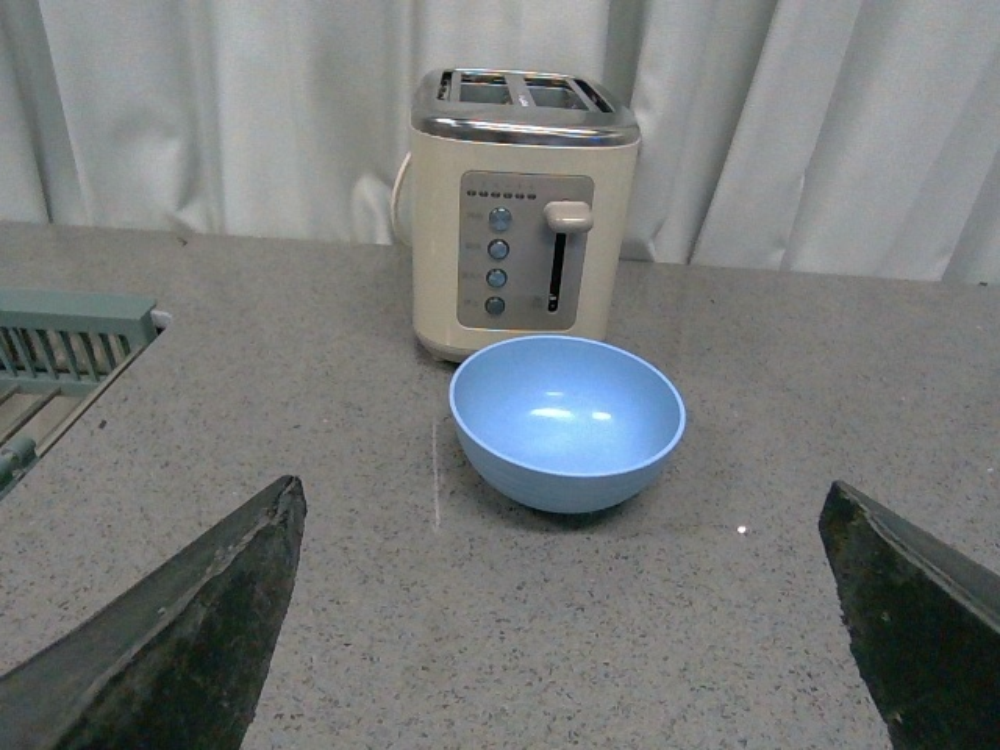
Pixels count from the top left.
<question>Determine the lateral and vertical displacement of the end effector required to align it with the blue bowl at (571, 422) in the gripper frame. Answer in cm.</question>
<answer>To center the blue bowl at (571, 422) on the tool axis, the gripper moves 3.9 centimeters right and 16.7 centimeters down.</answer>
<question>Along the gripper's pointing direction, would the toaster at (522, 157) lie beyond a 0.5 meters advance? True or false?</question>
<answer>false</answer>
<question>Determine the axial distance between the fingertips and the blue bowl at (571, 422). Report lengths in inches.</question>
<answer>10.8 inches in the pointing direction.</answer>
